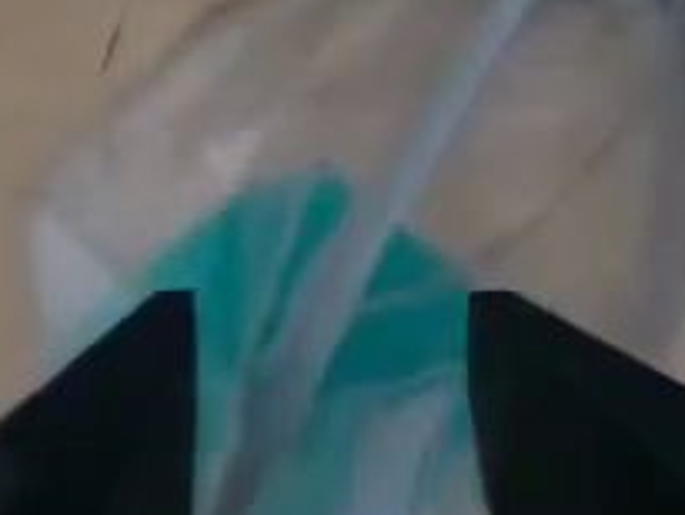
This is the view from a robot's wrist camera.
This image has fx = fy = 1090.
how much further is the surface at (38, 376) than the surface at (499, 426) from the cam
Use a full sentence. The depth gap between the surface at (499, 426) and the farther surface at (38, 376) is 31.8 centimeters.
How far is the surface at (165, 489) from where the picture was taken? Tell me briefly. The surface at (165, 489) is at a depth of 8.5 centimeters.
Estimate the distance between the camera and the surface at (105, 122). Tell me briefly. The camera depth at the surface at (105, 122) is 46.5 centimeters.
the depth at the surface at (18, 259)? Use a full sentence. The estimated depth of the surface at (18, 259) from the camera is 43.1 centimeters.
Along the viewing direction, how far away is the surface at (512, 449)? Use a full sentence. In this image, the depth of the surface at (512, 449) is roughly 9.6 centimeters.
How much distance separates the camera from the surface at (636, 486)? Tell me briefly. The camera depth at the surface at (636, 486) is 7.4 centimeters.
